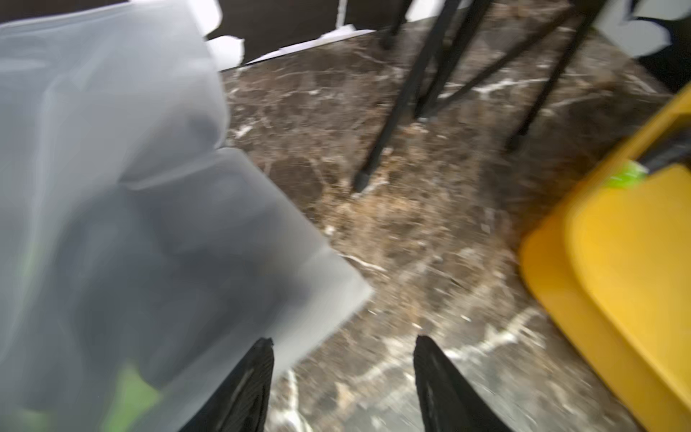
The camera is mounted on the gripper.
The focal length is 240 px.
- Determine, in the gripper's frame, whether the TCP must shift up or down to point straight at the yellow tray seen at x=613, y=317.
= down
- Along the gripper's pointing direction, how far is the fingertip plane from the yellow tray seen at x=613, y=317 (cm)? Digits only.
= 5.0
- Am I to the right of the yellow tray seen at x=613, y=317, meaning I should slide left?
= Nope
